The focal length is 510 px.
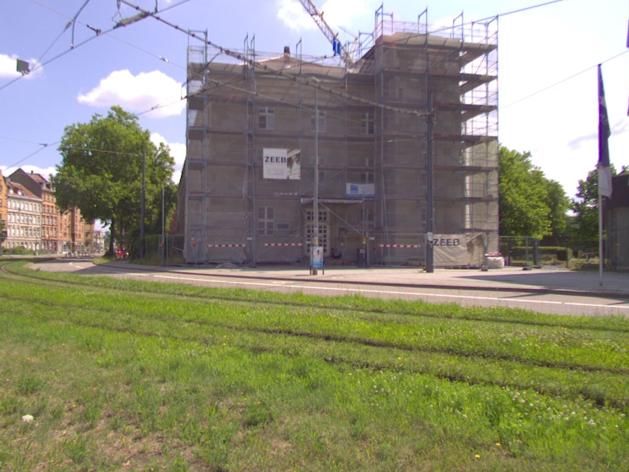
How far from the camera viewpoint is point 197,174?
1212 inches

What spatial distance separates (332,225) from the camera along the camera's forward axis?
34929 millimetres

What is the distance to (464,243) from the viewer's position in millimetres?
29781

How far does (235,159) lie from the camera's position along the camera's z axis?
33063 millimetres

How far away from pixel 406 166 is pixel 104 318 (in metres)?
26.5

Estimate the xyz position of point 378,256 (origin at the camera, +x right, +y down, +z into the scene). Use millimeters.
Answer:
(4328, 1381, 35821)

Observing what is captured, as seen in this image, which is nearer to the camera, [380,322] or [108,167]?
[380,322]

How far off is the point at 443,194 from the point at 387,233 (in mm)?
4663

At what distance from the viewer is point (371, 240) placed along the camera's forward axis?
35.7 meters

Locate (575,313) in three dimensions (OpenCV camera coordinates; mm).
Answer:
(5825, 1693, 12218)

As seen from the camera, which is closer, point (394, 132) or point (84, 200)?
point (394, 132)

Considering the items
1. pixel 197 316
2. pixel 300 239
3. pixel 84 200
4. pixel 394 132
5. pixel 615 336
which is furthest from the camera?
pixel 84 200

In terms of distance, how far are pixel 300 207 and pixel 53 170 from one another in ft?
103

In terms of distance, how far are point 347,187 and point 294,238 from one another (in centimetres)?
479

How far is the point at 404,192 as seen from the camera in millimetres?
34965

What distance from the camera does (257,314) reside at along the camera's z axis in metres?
9.98

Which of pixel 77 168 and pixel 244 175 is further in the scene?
pixel 77 168

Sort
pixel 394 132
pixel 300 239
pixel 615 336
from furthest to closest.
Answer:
pixel 394 132, pixel 300 239, pixel 615 336

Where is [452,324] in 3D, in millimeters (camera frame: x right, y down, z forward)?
(2349, 1483, 9067)

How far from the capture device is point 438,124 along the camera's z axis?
118 ft

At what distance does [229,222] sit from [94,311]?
22.1 metres

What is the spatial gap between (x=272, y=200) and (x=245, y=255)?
3.94 m

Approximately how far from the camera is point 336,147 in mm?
35191
